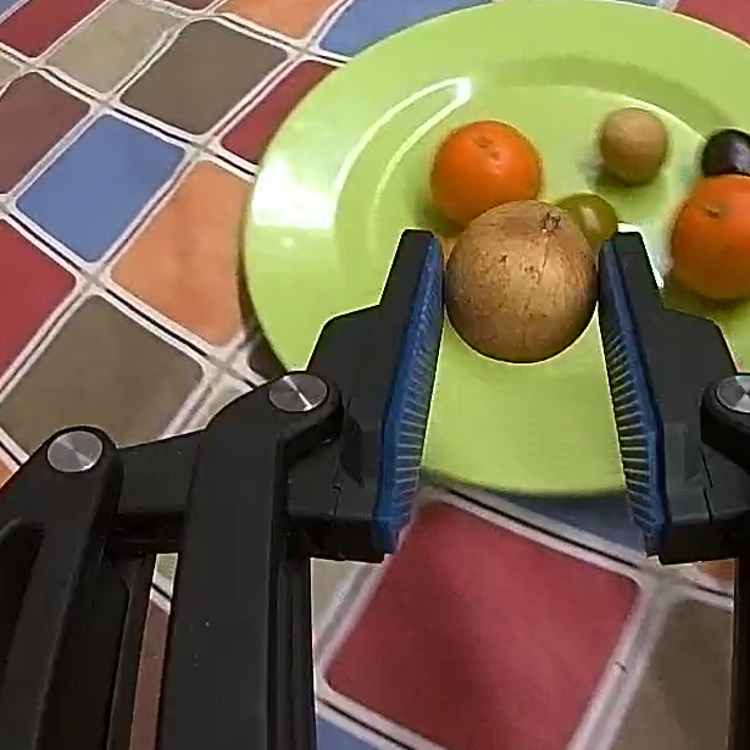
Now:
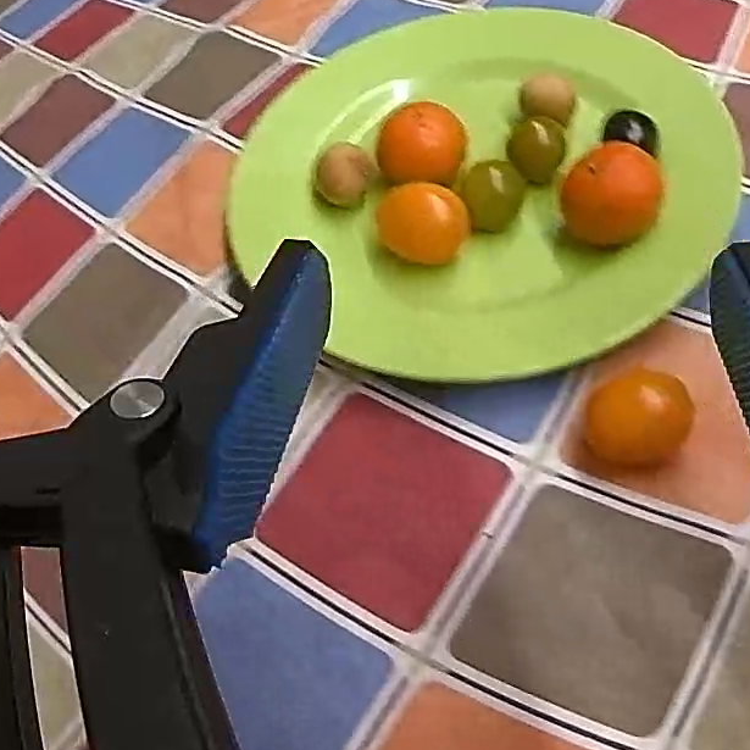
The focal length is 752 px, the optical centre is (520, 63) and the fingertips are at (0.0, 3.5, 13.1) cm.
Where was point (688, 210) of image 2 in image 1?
out of view
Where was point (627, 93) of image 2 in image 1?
[718, 104]
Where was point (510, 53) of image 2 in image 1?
[567, 51]
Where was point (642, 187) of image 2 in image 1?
out of view
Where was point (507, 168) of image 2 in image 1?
[598, 204]
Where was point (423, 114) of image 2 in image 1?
[487, 135]
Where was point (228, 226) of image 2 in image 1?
[245, 275]
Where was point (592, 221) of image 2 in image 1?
[710, 269]
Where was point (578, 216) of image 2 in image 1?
[693, 263]
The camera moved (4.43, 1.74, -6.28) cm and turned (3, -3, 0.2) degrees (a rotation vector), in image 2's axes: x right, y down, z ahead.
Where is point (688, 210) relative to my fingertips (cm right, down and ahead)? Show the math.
Same point in image 1: out of view, so can't triangulate
Estimated depth ≈ 28.7 cm
Right of the camera ≈ 6.6 cm
Down from the camera ≈ 5.8 cm
Offset = (right, down, depth) - fingertips = (6.6, 5.8, 28.7) - (0.0, 3.5, 13.1) = (6.6, 2.3, 15.6) cm
Between the fingers? no
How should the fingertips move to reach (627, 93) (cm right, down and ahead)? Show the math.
Same point in image 1: (718, 104)
Lens distortion: small
With the camera's turn undone = (718, 104) rotated by (-3, 3, -0.2) degrees = (762, 144)
Shift in x = 762 - 627 = 135 px
Pixels from centre = 762 - 520 = 242 px
Depth = (focal length · move right - pixels from centre · move ahead) / shift = (752 · 4.43 - 242 · (-6.28)) / 135 = (3331.36 - (-1519.76)) / 135 = 4851.12 / 135 = 35.9 cm
Right of the camera = (x - centre x) · depth / focal length = (627 - 520) · 35.9 / 752 = 5.1 cm
Down from the camera = (y - centre y) · depth / focal length = (93 - 63) · 35.9 / 752 = 1.4 cm
Offset = (right, down, depth) - fingertips = (5.1, 1.4, 35.9) - (0.0, 3.5, 13.1) = (5.1, -2.1, 22.8) cm
Between the fingers? no
